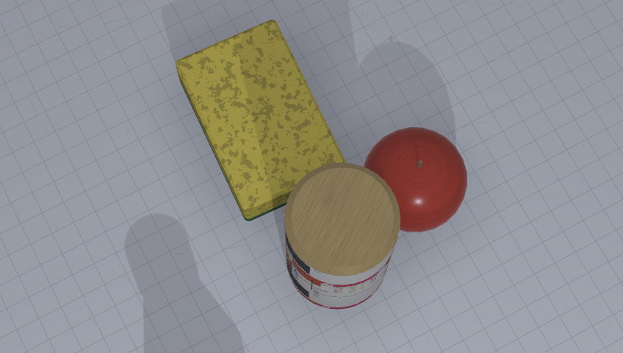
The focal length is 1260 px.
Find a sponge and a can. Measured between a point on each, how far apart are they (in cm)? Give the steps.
Sponge: at (257, 116), depth ≈ 82.0 cm
Can: at (340, 234), depth ≈ 70.9 cm
Offset across the image ≈ 8.8 cm
Depth offset = 82.0 - 70.9 = 11.1 cm
Straight-line distance = sqrt(offset across the image^2 + depth offset^2) = sqrt(8.8^2 + 11.1^2) = 14.2 cm
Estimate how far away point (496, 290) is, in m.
0.825
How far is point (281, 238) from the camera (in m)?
0.833
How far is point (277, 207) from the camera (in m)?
0.833
